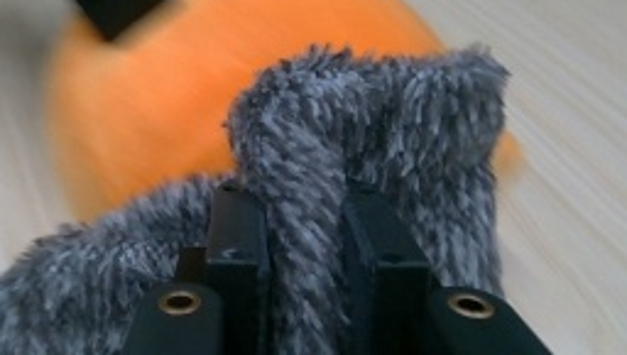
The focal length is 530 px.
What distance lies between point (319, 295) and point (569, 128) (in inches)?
9.49

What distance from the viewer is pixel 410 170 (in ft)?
0.333

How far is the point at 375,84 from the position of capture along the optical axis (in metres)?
0.099

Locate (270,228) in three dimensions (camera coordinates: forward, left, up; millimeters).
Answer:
(87, 7, -8)

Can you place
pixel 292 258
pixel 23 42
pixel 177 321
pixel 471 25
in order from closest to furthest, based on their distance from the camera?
pixel 177 321
pixel 292 258
pixel 23 42
pixel 471 25

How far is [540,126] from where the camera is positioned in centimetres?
28.2

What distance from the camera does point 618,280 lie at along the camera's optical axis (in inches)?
8.73

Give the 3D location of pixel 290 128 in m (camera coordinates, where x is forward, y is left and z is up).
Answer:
(0.093, 0.004, 0.008)

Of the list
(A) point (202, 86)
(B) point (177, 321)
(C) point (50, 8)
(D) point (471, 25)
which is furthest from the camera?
(D) point (471, 25)

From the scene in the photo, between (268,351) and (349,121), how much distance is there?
42 millimetres

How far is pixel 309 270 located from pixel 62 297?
0.042 m

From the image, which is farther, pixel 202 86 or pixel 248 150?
pixel 202 86

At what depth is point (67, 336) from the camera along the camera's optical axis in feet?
0.279

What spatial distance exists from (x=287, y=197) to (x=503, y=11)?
31.9cm

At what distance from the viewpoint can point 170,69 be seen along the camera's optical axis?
0.122m

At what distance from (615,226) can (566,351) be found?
0.072 metres

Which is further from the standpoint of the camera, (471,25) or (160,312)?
(471,25)

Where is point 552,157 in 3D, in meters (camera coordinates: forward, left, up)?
(0.266, -0.110, 0.009)

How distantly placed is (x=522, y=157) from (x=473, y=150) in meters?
0.173

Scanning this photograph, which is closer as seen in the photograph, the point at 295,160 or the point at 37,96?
the point at 295,160

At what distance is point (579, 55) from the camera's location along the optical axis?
336 millimetres

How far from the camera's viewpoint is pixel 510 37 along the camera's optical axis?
1.106ft

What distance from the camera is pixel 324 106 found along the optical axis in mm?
95
